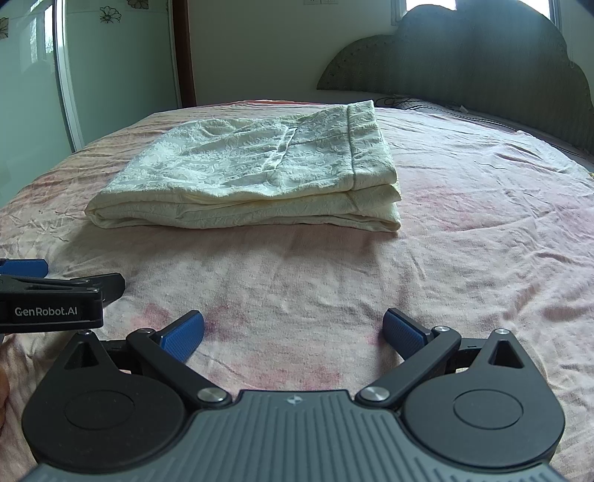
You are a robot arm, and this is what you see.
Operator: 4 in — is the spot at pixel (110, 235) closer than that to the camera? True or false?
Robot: false
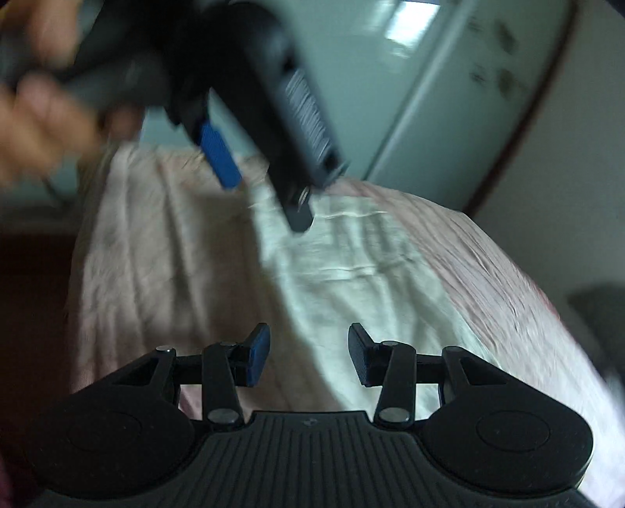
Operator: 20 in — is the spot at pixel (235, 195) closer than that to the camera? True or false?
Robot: true
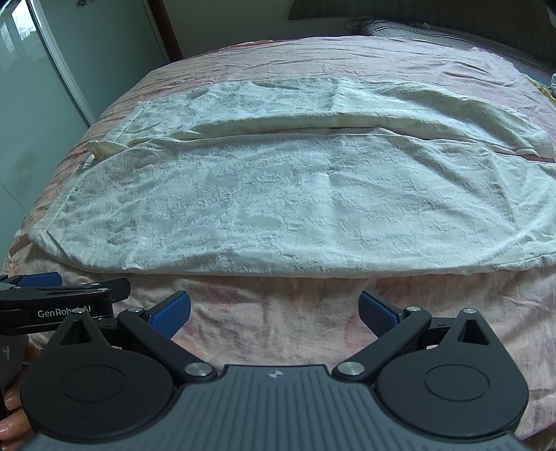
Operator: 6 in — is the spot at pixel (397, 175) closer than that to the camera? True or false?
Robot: false
